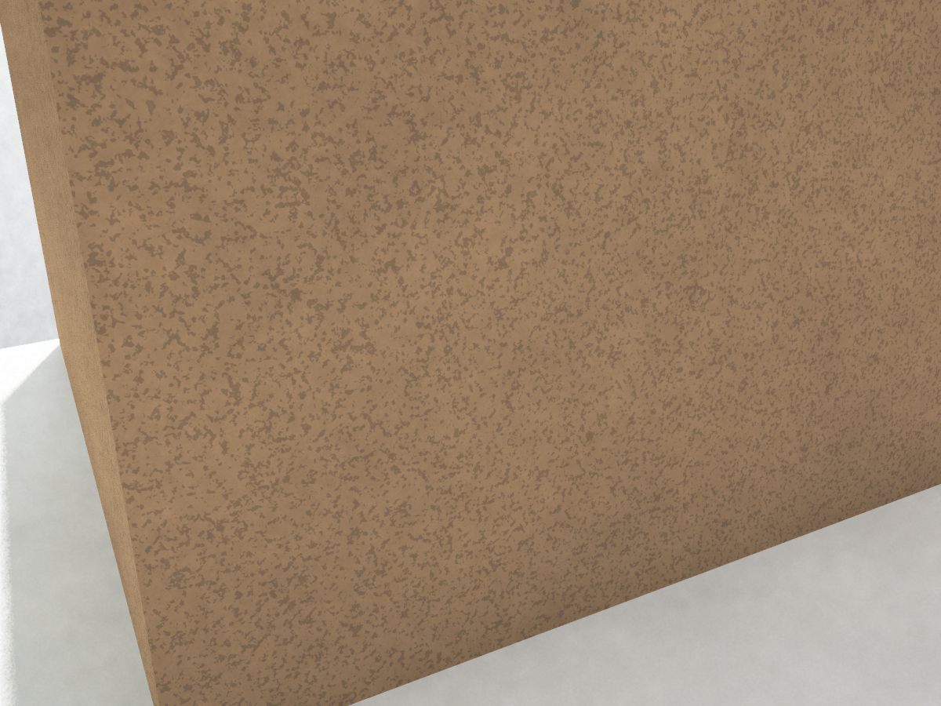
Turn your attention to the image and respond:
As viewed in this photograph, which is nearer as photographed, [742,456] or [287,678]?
[287,678]

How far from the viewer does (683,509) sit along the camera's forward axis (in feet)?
0.873

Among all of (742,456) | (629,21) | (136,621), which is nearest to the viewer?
(629,21)

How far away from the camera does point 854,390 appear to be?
29.1 centimetres

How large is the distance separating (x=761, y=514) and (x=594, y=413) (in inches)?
3.42

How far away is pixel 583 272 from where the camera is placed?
0.223 meters

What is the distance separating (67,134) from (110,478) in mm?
101

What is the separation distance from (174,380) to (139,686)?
0.105 m

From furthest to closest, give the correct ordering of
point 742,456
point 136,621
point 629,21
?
point 742,456
point 136,621
point 629,21

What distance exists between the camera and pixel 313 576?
20.9 centimetres

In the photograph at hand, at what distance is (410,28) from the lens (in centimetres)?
18.3

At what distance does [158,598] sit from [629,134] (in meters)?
0.159

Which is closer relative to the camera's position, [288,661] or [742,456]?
[288,661]

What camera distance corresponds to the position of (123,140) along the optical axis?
6.40 inches

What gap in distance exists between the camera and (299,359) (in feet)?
0.629

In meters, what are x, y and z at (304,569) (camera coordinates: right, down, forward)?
(-0.040, 0.053, 0.207)

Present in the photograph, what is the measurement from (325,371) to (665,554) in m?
0.133

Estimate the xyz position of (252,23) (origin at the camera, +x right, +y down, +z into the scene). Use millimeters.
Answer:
(-43, -65, 168)

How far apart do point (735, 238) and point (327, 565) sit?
5.72 inches

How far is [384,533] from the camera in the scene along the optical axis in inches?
8.47

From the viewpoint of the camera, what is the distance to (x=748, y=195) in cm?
24.3

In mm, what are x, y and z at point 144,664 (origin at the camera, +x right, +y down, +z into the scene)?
(-89, 85, 232)
